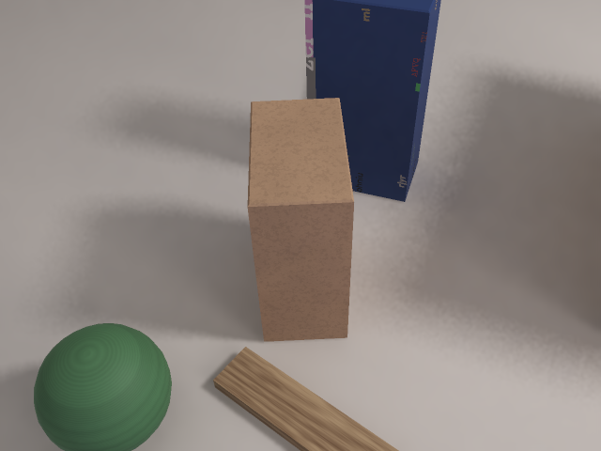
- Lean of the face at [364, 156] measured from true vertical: 0 deg
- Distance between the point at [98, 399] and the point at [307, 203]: 4.4 inches
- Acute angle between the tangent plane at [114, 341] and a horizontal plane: 23 deg
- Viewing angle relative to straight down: 44 deg
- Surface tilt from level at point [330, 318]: 90 deg
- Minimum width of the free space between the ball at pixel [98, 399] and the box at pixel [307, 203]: 1.9 inches
